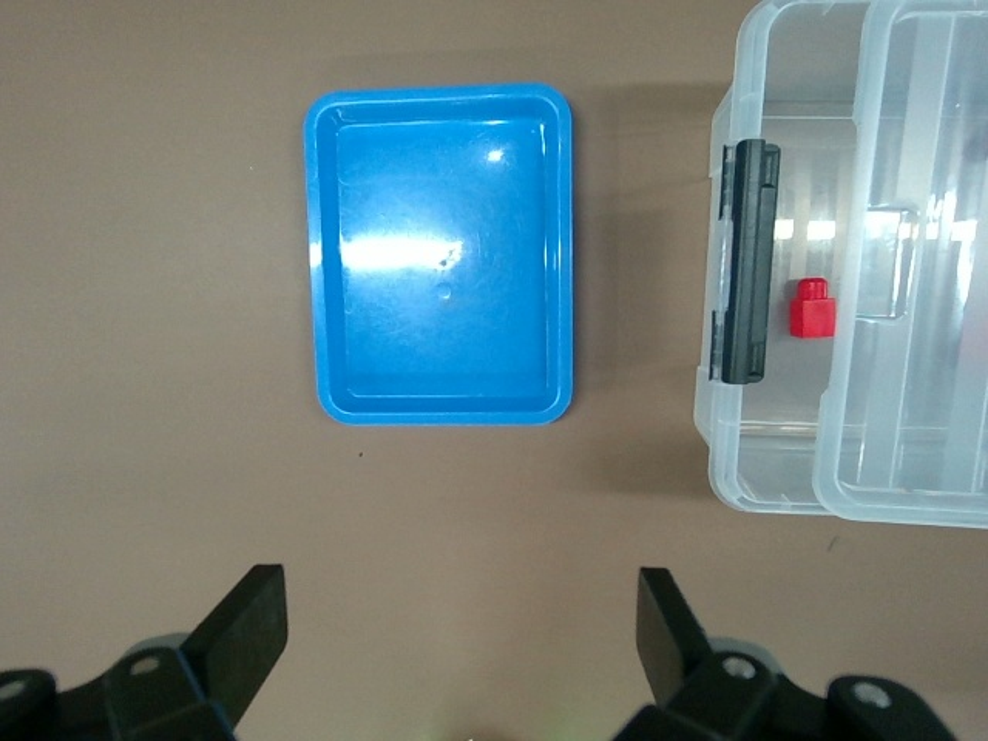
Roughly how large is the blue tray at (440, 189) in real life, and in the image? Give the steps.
Physical size ≈ 32.8 cm
Opposite edges: (437, 88), (440, 423)
Size in the image = √((440 − 437)² + (423 − 88)²) = 335 px
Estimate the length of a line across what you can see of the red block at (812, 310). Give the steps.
Physical size ≈ 5.8 cm
Opposite edges: (812, 278), (812, 337)
Size in the image = 337 − 278 = 59 px
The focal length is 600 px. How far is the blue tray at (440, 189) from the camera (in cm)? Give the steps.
Depth = focal length × physical size / size in the image = 600 × 32.8 / 335 = 58.7 cm
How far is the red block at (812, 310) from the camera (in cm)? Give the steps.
Depth = focal length × physical size / size in the image = 600 × 5.8 / 59 = 59.0 cm
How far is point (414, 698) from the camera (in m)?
0.697
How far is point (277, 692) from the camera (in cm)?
70.8
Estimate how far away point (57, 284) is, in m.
0.651
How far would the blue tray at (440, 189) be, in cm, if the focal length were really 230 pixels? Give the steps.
Depth = focal length × physical size / size in the image = 230 × 32.8 / 335 = 22.5 cm
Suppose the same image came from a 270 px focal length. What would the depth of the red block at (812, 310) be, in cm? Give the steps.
Depth = focal length × physical size / size in the image = 270 × 5.8 / 59 = 26.5 cm
